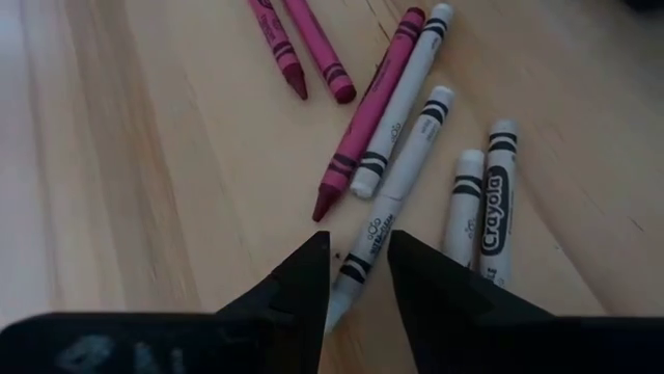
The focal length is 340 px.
* **fingertip distance (the pinkish-red crayon at (342, 166)):** 3.0 centimetres
